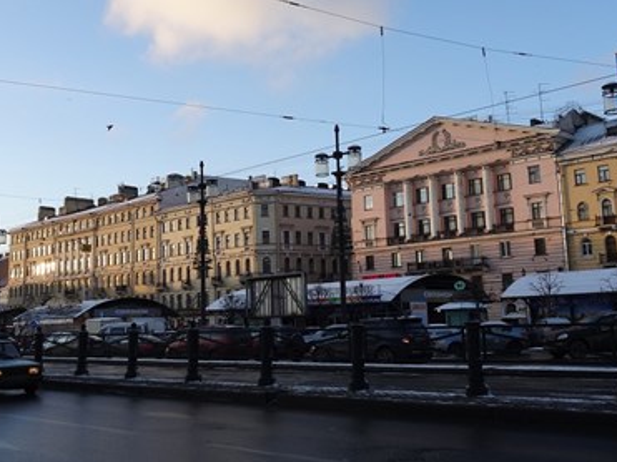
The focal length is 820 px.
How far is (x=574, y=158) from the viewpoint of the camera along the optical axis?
7259 cm

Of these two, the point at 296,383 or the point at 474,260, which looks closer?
the point at 296,383

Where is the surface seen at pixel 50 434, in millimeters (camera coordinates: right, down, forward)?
(-3898, 3078, 12337)

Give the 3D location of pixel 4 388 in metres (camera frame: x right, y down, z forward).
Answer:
(-7.26, 3.75, 19.38)

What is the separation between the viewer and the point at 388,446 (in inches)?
409

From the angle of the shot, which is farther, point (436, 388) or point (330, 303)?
point (330, 303)

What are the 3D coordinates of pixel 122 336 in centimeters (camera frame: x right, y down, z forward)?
(-795, 450, 3478)

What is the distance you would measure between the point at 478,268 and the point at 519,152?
459 inches

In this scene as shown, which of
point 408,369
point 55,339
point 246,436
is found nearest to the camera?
point 246,436

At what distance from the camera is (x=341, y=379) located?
20781 millimetres

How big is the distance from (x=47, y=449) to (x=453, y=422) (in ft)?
19.5

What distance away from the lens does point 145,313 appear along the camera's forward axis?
65.1 metres

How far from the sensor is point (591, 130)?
7671 cm

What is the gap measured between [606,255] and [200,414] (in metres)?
61.0

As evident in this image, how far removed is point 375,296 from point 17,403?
42283 mm

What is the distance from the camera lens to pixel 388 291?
192 feet

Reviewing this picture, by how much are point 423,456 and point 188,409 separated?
7.41 m

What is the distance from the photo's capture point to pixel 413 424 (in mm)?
12580

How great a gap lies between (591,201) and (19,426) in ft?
213

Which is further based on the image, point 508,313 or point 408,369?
point 508,313

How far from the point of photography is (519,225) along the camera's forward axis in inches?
3019

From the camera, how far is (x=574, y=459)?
29.6 ft

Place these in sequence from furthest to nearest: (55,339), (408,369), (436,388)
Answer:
(55,339) > (408,369) > (436,388)
